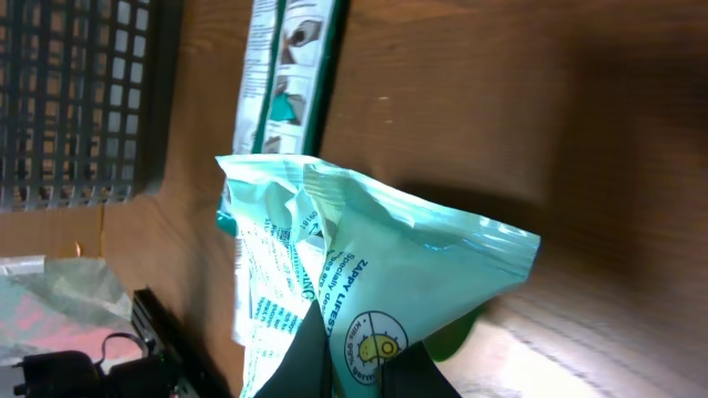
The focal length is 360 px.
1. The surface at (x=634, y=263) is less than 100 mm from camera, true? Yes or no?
No.
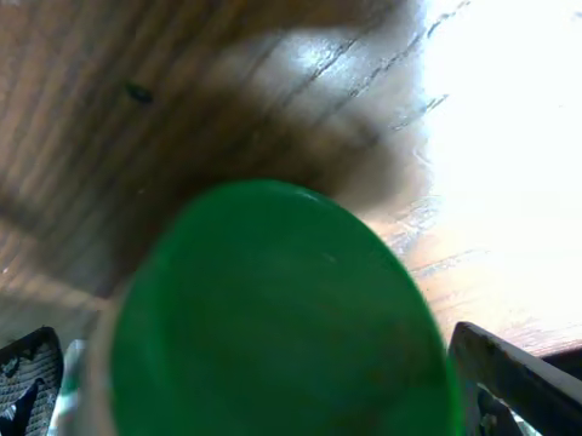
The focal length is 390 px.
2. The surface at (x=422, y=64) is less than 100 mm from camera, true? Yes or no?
Yes.
